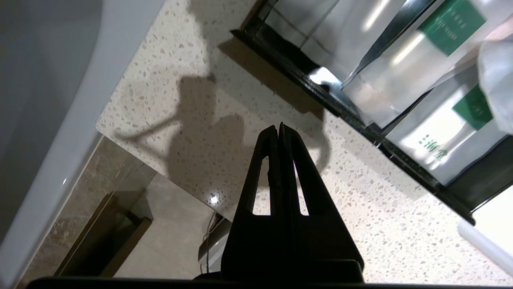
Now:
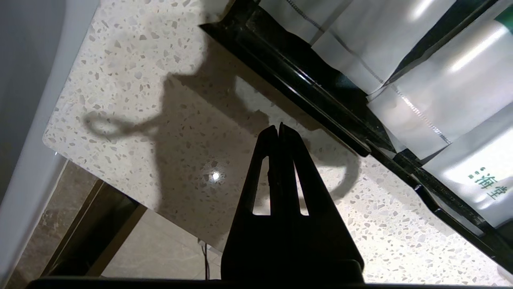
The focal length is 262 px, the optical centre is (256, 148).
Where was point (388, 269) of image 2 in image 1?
[371, 234]
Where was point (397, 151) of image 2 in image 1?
[366, 124]
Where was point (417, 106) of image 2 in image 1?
[375, 89]
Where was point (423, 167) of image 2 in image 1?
[386, 137]
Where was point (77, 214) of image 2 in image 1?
[88, 222]
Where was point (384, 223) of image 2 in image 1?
[364, 191]
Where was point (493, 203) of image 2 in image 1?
[440, 164]
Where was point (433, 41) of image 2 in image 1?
[383, 45]
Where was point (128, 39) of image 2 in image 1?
[170, 47]
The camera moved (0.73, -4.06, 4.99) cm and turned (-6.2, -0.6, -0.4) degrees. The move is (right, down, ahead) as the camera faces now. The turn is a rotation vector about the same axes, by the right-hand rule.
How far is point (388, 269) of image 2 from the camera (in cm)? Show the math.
Same point in image 1: (371, 234)
Lens distortion: small
Corrected for the turn = (371, 234) rotated by (6.2, 0.6, 0.4) degrees = (370, 205)
Shift in y = 205 − 269 = -64 px
Pixels from centre = 205 − 148 = 57 px
Depth = (focal length × move down − pixels from centre × move ahead) / shift = (262 × (-4.06) − 57 × 4.99) / (-64) = (-1063.72 − 284.43) / (-64) = -1348.15 / (-64) = 21.1 cm
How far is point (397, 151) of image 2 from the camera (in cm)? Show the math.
Same point in image 1: (366, 124)
Lens distortion: small
Corrected for the turn = (366, 124) rotated by (6.2, 0.6, 0.4) degrees = (371, 96)
Shift in y = 96 − 151 = -55 px
Pixels from centre = 96 − 148 = -52 px
Depth = (focal length × move down − pixels from centre × move ahead) / shift = (262 × (-4.06) − (-52) × 4.99) / (-55) = (-1063.72 − (-259.48)) / (-55) = -804.24 / (-55) = 14.6 cm
